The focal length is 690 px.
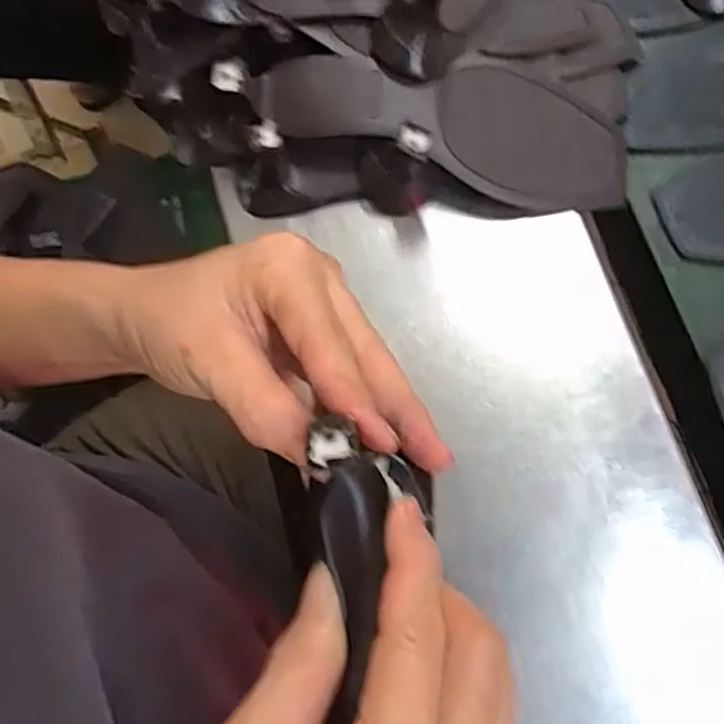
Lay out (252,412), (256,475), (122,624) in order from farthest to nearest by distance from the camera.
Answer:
(256,475)
(122,624)
(252,412)

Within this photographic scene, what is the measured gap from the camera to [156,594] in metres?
0.30

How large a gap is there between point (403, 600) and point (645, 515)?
19.1cm

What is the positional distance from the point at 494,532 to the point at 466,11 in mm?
294

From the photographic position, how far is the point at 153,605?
0.30 metres

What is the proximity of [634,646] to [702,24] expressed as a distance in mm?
390

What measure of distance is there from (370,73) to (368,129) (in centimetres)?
3.1

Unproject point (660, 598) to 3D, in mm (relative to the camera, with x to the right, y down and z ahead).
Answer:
(151, 120, 326)

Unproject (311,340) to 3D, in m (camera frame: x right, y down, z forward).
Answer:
(-0.015, -0.007, 0.245)

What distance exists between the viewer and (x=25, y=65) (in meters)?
0.88

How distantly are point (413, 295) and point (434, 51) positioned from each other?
13.4 cm

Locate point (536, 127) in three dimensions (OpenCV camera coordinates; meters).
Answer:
(0.103, -0.135, 0.395)

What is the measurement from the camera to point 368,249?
1.362 feet

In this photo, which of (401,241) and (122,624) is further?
(401,241)

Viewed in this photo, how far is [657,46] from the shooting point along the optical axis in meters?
0.43

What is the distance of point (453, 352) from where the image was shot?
1.268 feet

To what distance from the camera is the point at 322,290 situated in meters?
0.26

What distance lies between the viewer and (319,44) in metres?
0.40

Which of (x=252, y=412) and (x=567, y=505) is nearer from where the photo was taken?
(x=252, y=412)

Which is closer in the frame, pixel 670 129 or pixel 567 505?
pixel 567 505

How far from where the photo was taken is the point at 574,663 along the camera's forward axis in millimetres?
328

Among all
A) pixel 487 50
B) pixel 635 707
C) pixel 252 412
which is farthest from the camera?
pixel 487 50

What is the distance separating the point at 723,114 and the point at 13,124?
1.30m
